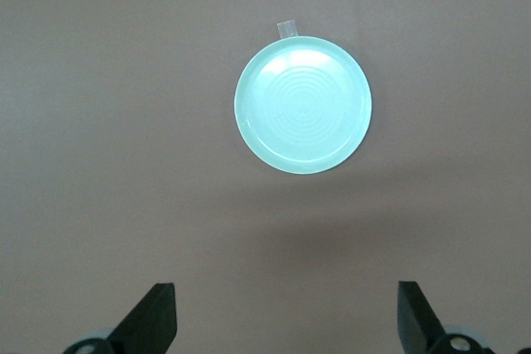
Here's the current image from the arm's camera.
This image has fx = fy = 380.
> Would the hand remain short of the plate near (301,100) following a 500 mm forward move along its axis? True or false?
False.
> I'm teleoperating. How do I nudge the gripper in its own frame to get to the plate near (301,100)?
2 mm to the left / 96 mm up / 361 mm forward.
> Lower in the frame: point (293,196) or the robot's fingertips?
The robot's fingertips.
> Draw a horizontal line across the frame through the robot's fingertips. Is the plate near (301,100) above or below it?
Above.
